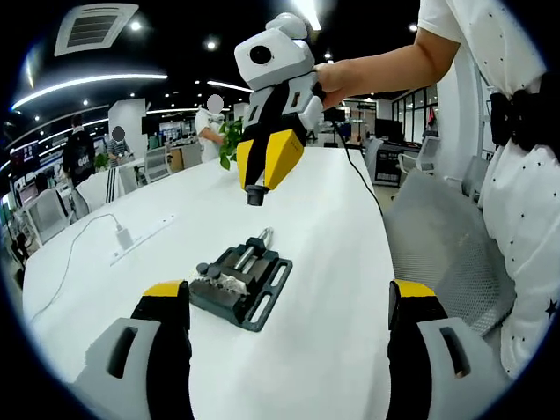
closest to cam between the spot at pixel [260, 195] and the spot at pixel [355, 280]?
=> the spot at pixel [260, 195]
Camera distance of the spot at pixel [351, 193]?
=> 64.0 cm
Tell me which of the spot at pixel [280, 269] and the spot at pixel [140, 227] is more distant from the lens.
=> the spot at pixel [140, 227]
